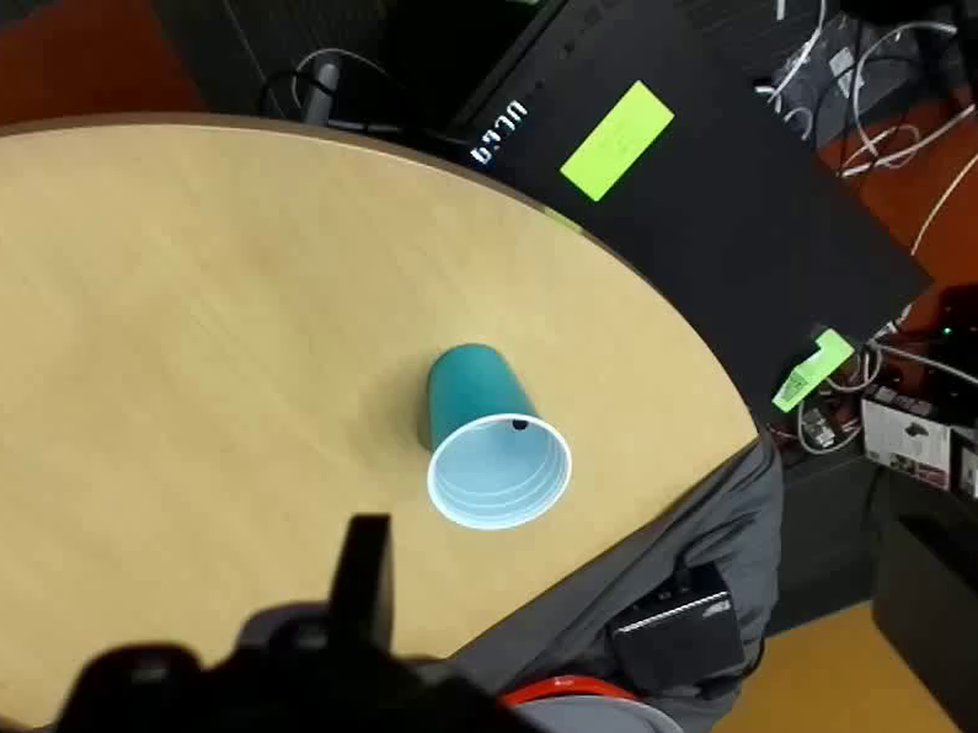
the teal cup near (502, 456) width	9 centimetres
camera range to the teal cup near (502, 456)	65 centimetres
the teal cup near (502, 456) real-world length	13 centimetres
